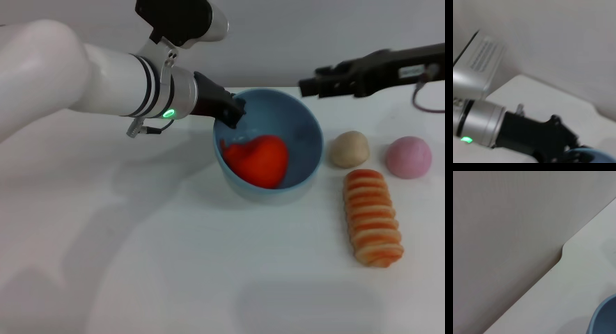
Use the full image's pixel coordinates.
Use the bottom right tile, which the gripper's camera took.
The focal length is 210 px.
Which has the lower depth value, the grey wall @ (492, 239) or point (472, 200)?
Point (472, 200)
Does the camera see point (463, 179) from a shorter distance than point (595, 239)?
Yes
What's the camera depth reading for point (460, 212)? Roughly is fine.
24 cm
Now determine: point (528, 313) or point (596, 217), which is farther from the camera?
Point (596, 217)
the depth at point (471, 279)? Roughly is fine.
29 cm
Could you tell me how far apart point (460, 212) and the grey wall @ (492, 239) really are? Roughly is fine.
7 cm
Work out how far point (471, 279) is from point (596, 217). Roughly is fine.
36 cm
